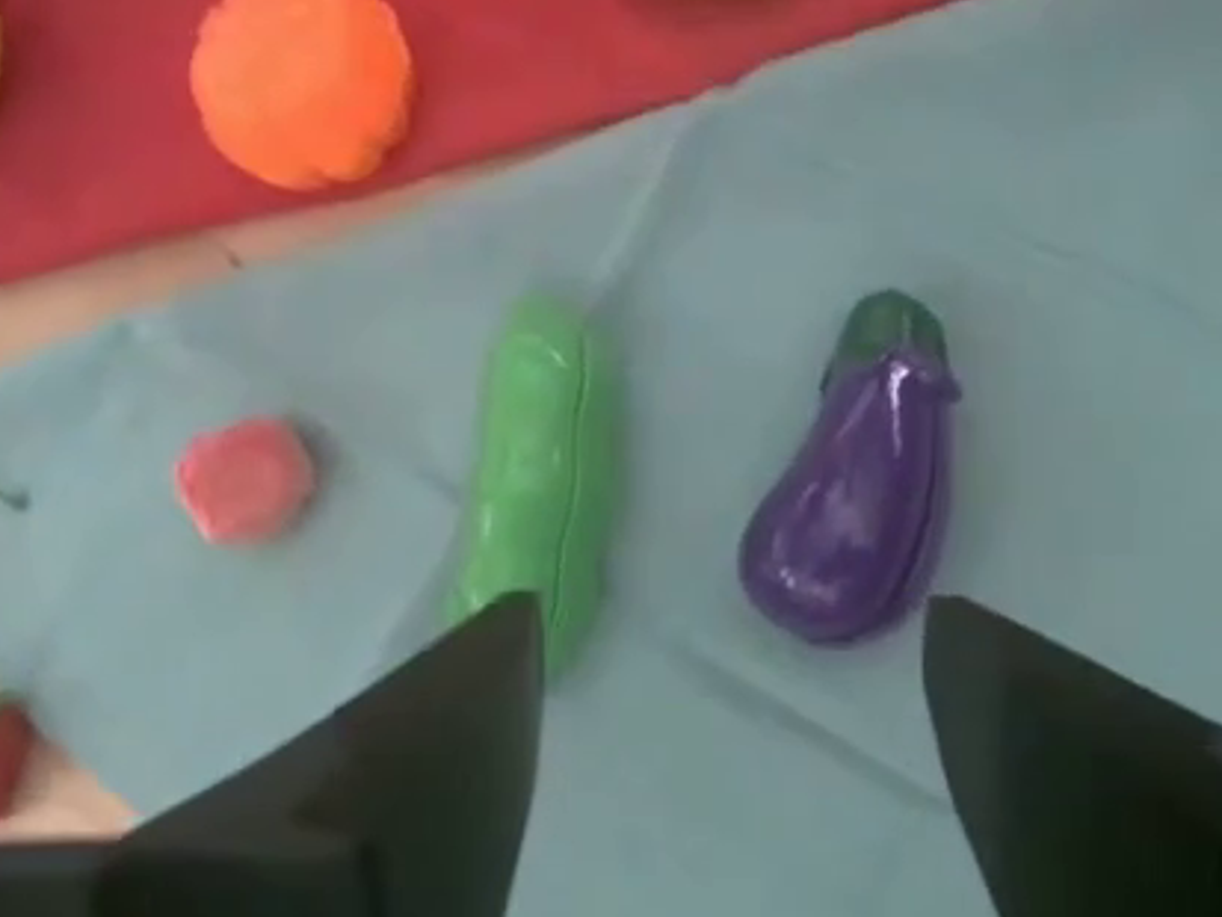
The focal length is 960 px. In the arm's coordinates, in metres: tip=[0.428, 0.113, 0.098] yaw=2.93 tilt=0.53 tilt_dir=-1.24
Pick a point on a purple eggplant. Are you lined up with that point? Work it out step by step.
Purple eggplant: at (850, 498)
Where the gripper would land: (838, 601)
Offset right in the image ≈ 0.003 m
Offset up in the image ≈ 0.019 m
Image right, in the arm's axes = (cos(yaw), sin(yaw)) = (cos(2.93), sin(2.93)) = (-0.978, 0.210)
Image up, in the arm's axes = (-sin(yaw), cos(yaw)) = (-0.210, -0.978)
Move = offset right × image right + offset up × image up = 0.003 × (-0.978, 0.210) + 0.019 × (-0.210, -0.978) = (-0.007, -0.018) m
Goal = tip + move = (0.428, 0.113) + (-0.007, -0.018) = (0.421, 0.095) m
Length of the move = √((-0.007)² + (-0.018)²) = 0.019 m
Lined up (within 0.02 m)? 0.019 < 0.02, so yes
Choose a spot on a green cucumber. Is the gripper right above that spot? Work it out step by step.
Green cucumber: at (537, 519)
Where the gripper would land: (838, 601)
Offset right in the image ≈ -0.062 m
Offset up in the image ≈ 0.016 m
Image right, in the arm's axes = (cos(yaw), sin(yaw)) = (cos(2.93), sin(2.93)) = (-0.978, 0.210)
Image up, in the arm's axes = (-sin(yaw), cos(yaw)) = (-0.210, -0.978)
Move = offset right × image right + offset up × image up = -0.062 × (-0.978, 0.210) + 0.016 × (-0.210, -0.978) = (0.057, -0.029) m
Goal = tip + move = (0.428, 0.113) + (0.057, -0.029) = (0.485, 0.084) m
Length of the move = √(0.057² + (-0.029)²) = 0.064 m
Lined up (within 0.02 m)? 0.064 ≥ 0.02, so no
